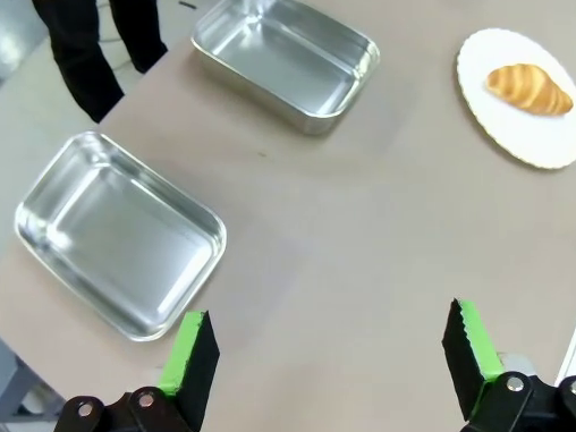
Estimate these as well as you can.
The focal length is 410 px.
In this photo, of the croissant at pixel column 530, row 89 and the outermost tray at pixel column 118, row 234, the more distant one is the croissant.
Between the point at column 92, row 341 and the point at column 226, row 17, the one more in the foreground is the point at column 92, row 341.
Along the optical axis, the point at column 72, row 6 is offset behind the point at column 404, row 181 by 34.2 centimetres.
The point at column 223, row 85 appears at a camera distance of 44.2 centimetres.
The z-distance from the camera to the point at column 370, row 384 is 36.8 centimetres.
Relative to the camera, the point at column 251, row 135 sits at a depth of 42.9 centimetres.
